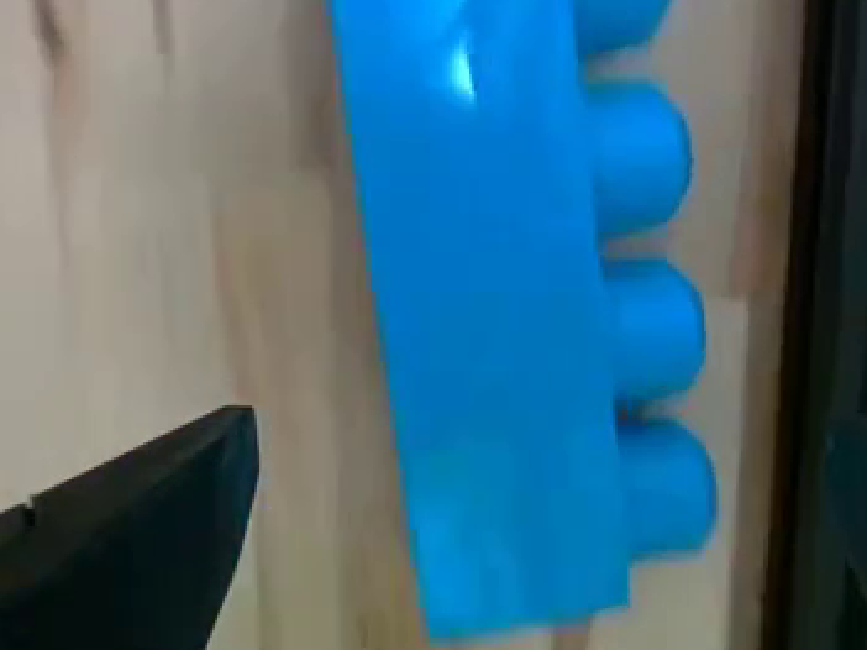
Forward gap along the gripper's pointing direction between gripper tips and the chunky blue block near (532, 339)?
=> 33 millimeters
